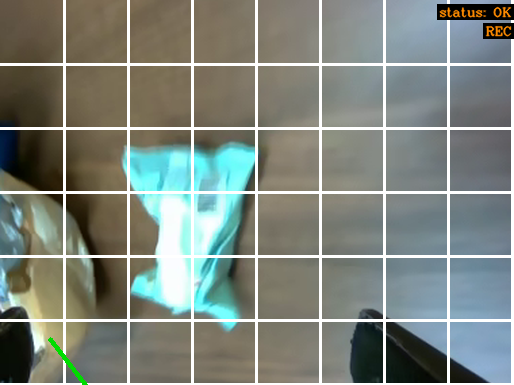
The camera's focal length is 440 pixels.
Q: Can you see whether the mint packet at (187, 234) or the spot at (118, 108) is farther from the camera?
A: The spot at (118, 108)
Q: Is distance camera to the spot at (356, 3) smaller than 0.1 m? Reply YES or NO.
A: NO
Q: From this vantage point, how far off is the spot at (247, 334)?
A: 0.325 m
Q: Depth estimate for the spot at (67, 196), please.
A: 0.376 m
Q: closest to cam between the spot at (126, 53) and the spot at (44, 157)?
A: The spot at (126, 53)
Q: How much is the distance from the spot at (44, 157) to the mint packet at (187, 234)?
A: 0.191 m
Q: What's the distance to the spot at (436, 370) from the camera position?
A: 0.072 m
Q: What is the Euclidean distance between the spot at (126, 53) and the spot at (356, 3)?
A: 0.158 m
